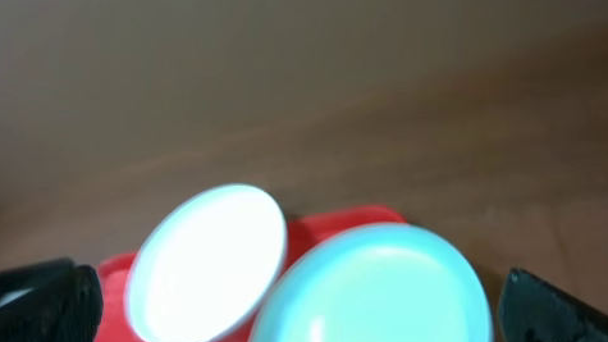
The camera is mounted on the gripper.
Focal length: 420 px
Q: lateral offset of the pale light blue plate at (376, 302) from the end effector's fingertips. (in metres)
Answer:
Maybe 0.060 metres right.
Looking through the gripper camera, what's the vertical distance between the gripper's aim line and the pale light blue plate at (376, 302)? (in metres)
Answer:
Around 0.192 metres down, I think.
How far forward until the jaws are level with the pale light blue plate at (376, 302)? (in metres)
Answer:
The pale light blue plate at (376, 302) is 0.176 metres ahead.
